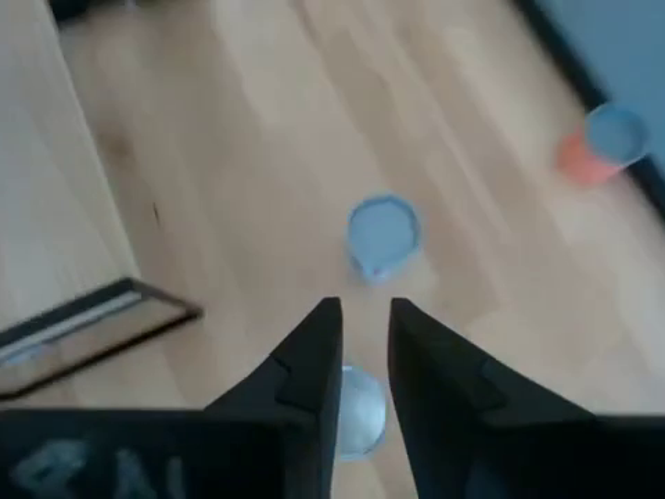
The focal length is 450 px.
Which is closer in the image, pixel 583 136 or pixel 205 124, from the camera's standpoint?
pixel 583 136

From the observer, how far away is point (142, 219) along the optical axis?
0.48 m

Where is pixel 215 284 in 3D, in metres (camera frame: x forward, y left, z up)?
(0.462, 0.121, -0.037)

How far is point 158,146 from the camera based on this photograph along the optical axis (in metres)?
0.50

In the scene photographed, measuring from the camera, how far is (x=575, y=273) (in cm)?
46.5

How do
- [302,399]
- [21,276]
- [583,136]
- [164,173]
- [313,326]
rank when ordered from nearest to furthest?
[302,399], [313,326], [21,276], [583,136], [164,173]

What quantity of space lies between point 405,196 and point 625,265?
23.5 cm

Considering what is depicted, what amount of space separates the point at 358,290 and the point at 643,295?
0.29 metres

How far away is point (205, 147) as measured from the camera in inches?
19.62

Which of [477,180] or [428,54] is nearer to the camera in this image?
[477,180]

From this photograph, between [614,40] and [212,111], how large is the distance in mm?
504

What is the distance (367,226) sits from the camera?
15.60 inches

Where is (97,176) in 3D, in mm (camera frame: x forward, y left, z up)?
(330, 177, 55)

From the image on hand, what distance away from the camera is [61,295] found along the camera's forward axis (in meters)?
0.31

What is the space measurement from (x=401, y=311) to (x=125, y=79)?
1.768 ft

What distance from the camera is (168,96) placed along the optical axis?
1.687 feet

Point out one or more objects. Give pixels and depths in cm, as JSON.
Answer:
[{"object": "grey-topped can", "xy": [381, 232], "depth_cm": 39.5}]

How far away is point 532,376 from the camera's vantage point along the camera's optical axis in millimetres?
442
